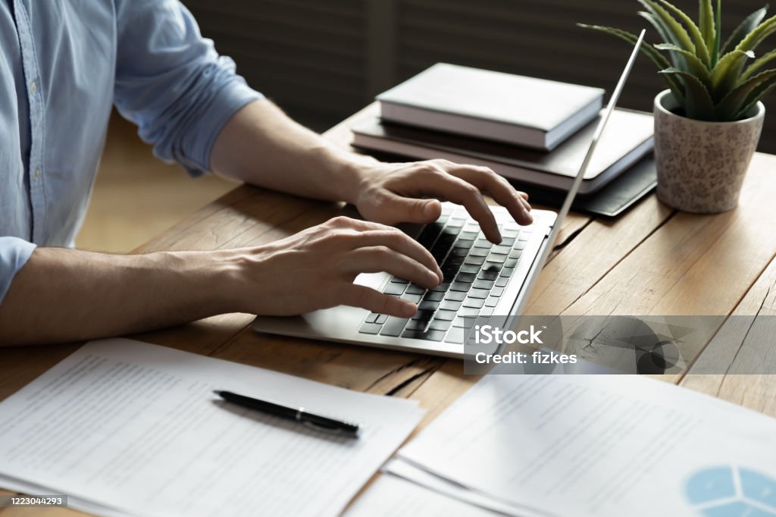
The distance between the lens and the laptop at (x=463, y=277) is 125 cm.
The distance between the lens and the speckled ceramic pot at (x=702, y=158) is 137 cm.
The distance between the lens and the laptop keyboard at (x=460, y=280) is 124 cm.
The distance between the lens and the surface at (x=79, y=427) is 107 cm.
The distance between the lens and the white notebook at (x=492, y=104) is 152 cm.
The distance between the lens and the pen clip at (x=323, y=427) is 106 cm.
